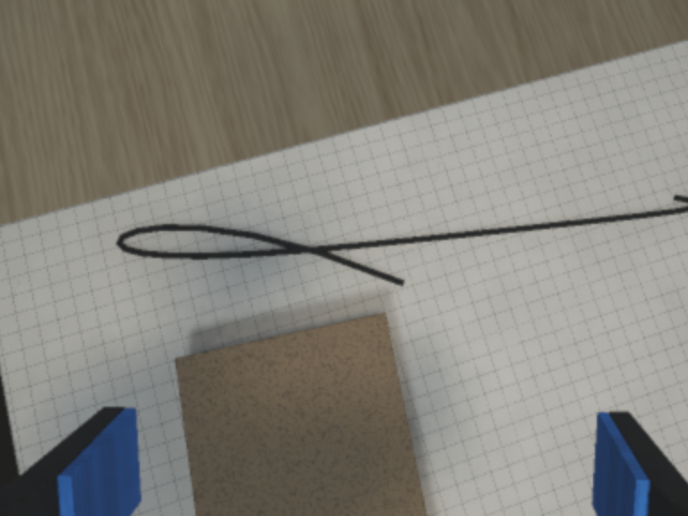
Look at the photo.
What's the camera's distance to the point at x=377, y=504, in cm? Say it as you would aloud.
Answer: Thirty-five centimetres
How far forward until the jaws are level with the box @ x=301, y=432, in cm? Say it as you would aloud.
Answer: Twenty-one centimetres
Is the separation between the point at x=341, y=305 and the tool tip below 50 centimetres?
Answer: Yes
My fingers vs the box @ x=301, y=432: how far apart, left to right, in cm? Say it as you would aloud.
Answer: Six centimetres left
